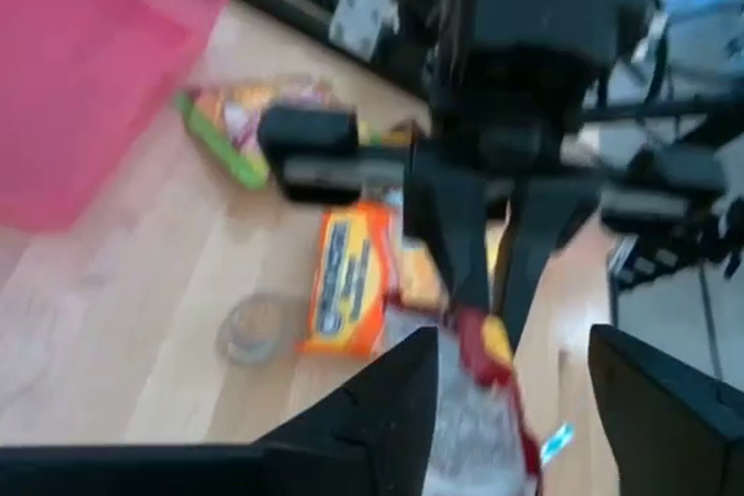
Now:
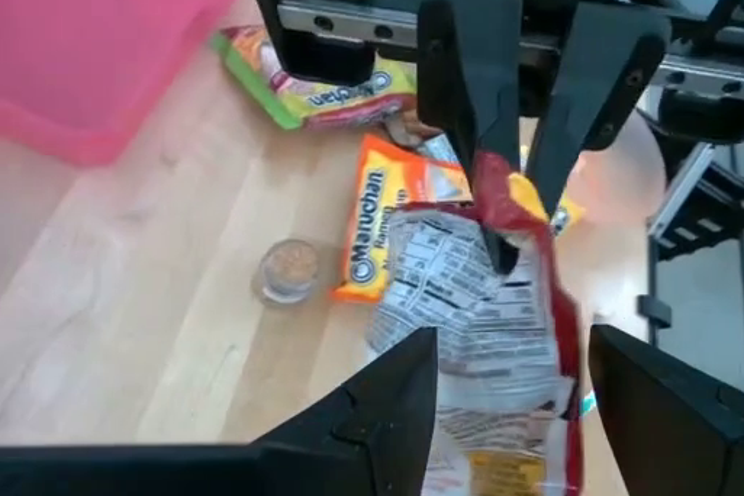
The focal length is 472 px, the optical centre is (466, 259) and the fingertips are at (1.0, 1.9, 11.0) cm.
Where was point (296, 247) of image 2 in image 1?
[261, 304]
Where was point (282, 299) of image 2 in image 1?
[247, 357]
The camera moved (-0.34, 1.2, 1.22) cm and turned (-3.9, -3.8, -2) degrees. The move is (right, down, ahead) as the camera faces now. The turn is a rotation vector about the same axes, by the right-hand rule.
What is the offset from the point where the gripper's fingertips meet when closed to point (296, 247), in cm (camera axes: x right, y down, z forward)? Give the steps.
Same point in image 1: (261, 304)
Lens distortion: small
Without the rotation = (261, 304) rotated by (3.9, 3.8, 2) degrees = (297, 265)
Disparity in y = 265 - 247 = 18 px
Pixels from centre = 265 - 259 = 6 px
Depth = (focal length * move down - pixels from centre * move ahead) / disparity = (472 * 1.2 - 6 * 1.22) / 18 = (566.4 - 7.32) / 18 = 559.08 / 18 = 31.1 cm
Right of the camera = (x - centre x) * depth / focal length = (296 - 466) * 31.1 / 472 = -11.2 cm
Down from the camera = (y - centre y) * depth / focal length = (247 - 259) * 31.1 / 472 = -0.8 cm
Offset = (right, down, depth) - fingertips = (-11.2, -0.8, 31.1) - (1.0, 1.9, 11.0) = (-12.2, -2.7, 20.1) cm
Between the fingers? no
